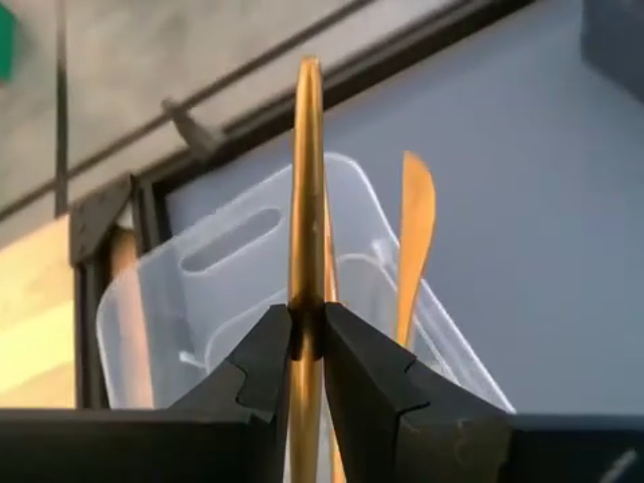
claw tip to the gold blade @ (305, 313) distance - 0.9 centimetres
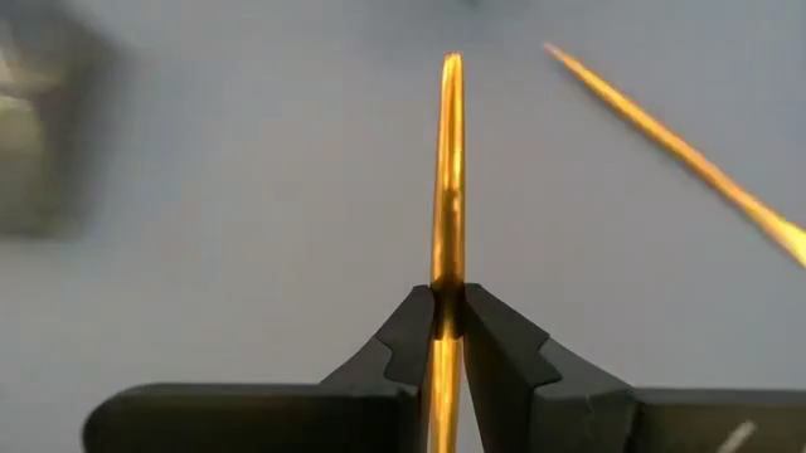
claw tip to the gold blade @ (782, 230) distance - 22.4 centimetres
